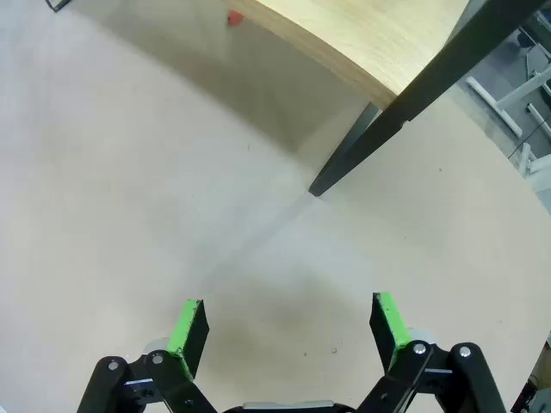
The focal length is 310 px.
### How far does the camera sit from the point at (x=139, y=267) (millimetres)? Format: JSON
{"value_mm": 244}

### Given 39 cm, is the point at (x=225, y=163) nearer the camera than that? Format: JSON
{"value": true}

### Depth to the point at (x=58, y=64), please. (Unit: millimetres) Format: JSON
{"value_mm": 260}

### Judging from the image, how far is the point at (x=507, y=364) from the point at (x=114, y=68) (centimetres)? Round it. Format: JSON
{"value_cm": 57}

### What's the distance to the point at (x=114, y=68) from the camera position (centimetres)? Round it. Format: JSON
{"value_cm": 27}

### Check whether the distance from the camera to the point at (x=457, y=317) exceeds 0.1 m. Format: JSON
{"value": true}

